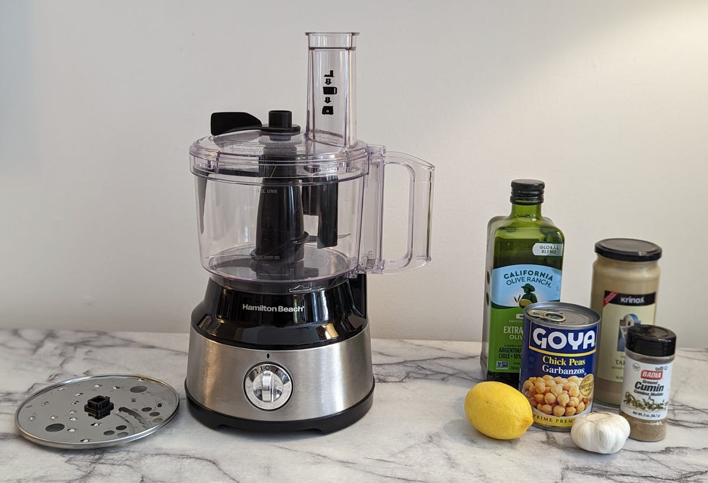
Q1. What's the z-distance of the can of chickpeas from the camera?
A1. approx. 44.0 inches

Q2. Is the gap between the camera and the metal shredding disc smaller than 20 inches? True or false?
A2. false

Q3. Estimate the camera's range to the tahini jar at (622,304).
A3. approx. 45.8 inches

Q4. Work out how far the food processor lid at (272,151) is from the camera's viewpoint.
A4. approx. 43.3 inches

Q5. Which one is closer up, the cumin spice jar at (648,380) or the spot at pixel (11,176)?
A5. the cumin spice jar at (648,380)

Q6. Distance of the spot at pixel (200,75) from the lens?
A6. approx. 52.7 inches

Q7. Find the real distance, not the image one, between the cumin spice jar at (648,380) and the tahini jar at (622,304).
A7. approx. 4.0 inches

